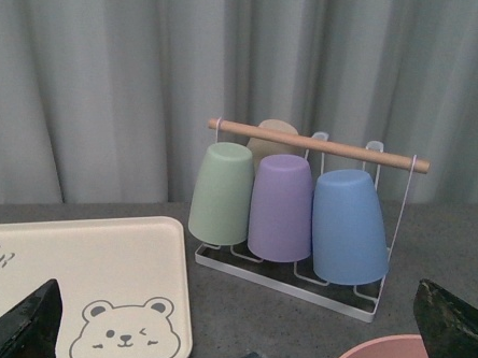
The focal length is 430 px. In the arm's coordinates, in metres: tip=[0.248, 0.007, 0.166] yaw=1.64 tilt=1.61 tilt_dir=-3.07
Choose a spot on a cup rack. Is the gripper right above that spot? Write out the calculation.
Cup rack: pixel (317, 146)
Spot straight below the gripper: below the image
Gap right in the image ≈ 0.125 m
Gap up in the image ≈ 0.378 m
Image right, in the arm's axes = (cos(yaw), sin(yaw)) = (cos(1.64), sin(1.64)) = (-0.069, 0.998)
Image up, in the arm's axes = (-sin(yaw), cos(yaw)) = (-0.998, -0.069)
Move = gap right · image right + gap up · image up = 0.125 · (-0.069, 0.998) + 0.378 · (-0.998, -0.069) = (-0.386, 0.099) m
Goal = tip + move = (0.248, 0.007) + (-0.386, 0.099) = (-0.138, 0.106) m
Length of the move = √((-0.386)² + 0.099²) = 0.398 m
Lined up (within 0.02 m)? 0.398 ≥ 0.02, so no
